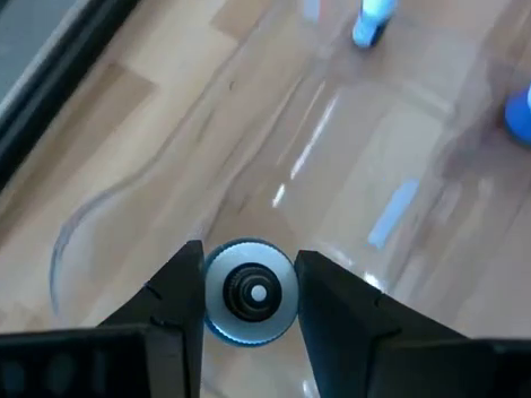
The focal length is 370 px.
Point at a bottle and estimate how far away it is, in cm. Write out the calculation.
Position in the image: (379, 9)
Endpoints: (359, 12), (386, 22)
Apparent size = √((386 − 359)² + (22 − 12)²) = 29 px
True size ≈ 1.6 cm
Distance = focal length × true size / apparent size = 370 × 1.6 / 29 = 20.4 cm
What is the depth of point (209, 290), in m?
0.075
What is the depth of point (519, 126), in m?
0.201
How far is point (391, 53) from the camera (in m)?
0.230
